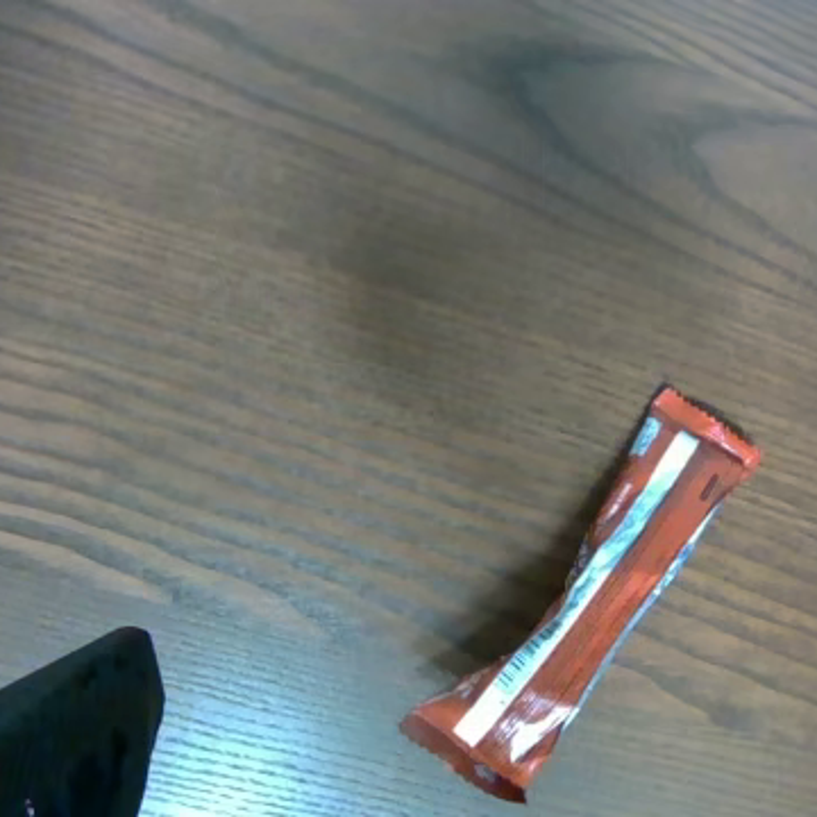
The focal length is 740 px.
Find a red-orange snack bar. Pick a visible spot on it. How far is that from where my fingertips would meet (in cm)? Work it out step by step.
Where the fingertips would meet: pixel (504, 670), depth: about 9.5 cm
Red-orange snack bar: pixel (493, 725), depth: about 25.7 cm
Ahead = object depth - fingertip depth = 25.7 - 9.5 = 16.2 cm
Right of the fingertips: about -0.5 cm
Down from the fingertips: about 7.6 cm
Straight-line distance = sqrt(ahead^2 + right^2 + down^2) = sqrt(16.2^2 + (-0.5)^2 + 7.6^2) = 17.9 cm
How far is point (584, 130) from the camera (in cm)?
33.3
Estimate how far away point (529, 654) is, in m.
0.268
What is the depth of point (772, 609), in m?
0.318
